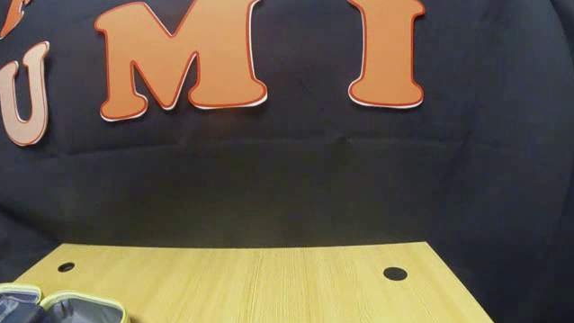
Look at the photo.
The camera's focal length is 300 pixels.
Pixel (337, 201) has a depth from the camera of 0.612 m.
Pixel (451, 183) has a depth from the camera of 0.588 m.
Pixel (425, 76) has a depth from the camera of 0.519 m.
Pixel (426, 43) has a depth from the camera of 0.497 m.
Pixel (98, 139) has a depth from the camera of 0.556 m.
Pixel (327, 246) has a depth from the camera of 0.651 m.
